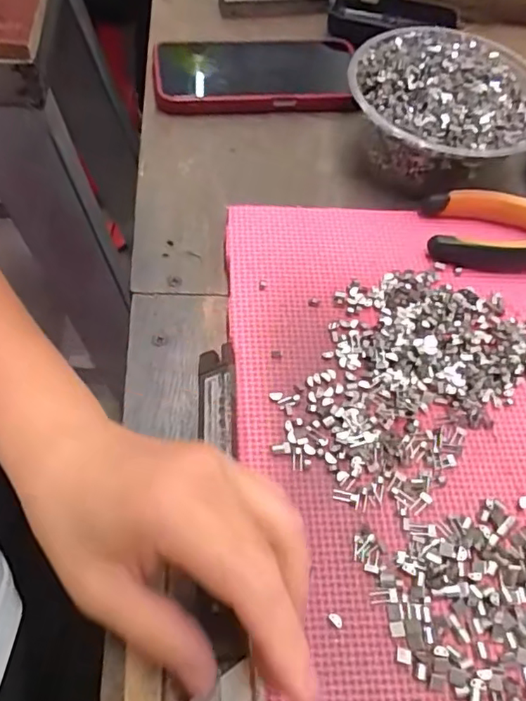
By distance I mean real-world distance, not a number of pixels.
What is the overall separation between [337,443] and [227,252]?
0.471 ft

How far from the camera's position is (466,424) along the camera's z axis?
1.014 ft

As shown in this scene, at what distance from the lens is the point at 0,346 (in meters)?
0.272

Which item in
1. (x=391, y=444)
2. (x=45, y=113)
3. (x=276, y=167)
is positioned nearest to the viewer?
(x=391, y=444)

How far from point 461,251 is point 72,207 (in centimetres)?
48.7

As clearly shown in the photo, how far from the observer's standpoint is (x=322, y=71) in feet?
1.613

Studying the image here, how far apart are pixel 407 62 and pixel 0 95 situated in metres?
0.413

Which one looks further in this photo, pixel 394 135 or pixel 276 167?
pixel 276 167

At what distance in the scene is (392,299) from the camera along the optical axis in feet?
1.132

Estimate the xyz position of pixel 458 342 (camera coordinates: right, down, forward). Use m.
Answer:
(0.111, -0.003, 0.333)

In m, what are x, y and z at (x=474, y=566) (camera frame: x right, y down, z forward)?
(0.099, 0.103, 0.266)

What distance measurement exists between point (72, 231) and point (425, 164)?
465 millimetres

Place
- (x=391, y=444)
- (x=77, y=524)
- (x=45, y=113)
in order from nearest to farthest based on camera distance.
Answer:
1. (x=77, y=524)
2. (x=391, y=444)
3. (x=45, y=113)

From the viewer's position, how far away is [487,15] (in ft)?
1.882

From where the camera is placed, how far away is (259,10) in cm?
53.2

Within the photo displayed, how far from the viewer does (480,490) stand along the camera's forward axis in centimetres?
29.0

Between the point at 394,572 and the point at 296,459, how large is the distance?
0.230 ft

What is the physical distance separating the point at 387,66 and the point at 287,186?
3.95 inches

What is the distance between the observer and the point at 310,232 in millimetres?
373

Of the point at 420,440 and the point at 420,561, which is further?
the point at 420,440

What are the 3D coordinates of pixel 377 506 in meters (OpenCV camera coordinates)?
(0.056, 0.078, 0.277)

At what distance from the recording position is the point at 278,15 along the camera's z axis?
21.12 inches

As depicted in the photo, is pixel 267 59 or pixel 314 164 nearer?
pixel 314 164
